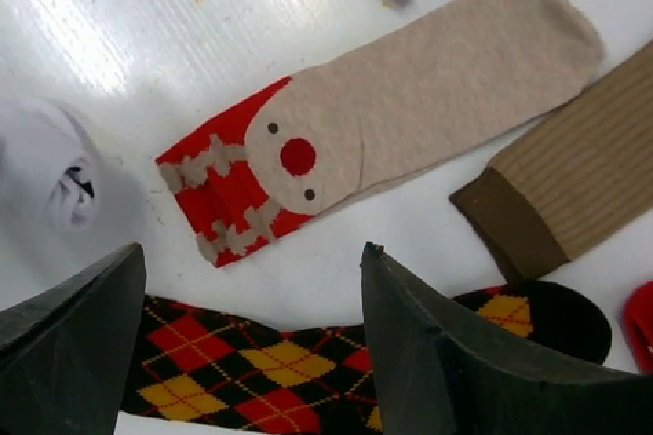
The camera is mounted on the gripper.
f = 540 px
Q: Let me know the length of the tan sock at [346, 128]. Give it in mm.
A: roughly 243 mm
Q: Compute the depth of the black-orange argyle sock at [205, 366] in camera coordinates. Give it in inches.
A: roughly 13.6 in
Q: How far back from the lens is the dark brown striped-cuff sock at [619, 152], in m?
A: roughly 0.298 m
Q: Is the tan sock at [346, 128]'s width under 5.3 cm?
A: no
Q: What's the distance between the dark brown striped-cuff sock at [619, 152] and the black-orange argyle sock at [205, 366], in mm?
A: roughly 274 mm
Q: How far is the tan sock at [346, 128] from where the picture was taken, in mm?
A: roughly 311 mm
